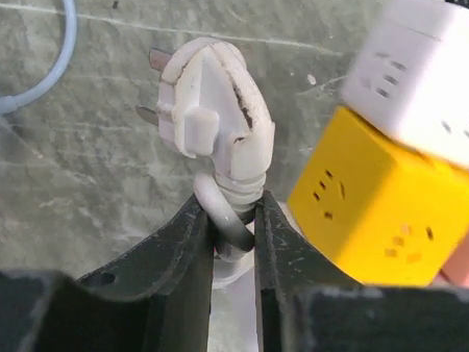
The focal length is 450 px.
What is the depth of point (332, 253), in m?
0.192
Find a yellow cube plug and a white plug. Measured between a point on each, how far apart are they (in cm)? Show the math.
Yellow cube plug: at (388, 205), depth: about 18.0 cm
White plug: at (446, 76), depth: about 17.6 cm
Gap across the image: about 5.6 cm
Depth gap = 18.0 - 17.6 = 0.4 cm
Total distance = sqrt(gap across the image^2 + depth gap^2) = sqrt(5.6^2 + 0.4^2) = 5.6 cm
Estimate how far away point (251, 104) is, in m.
0.115
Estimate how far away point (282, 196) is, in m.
0.320
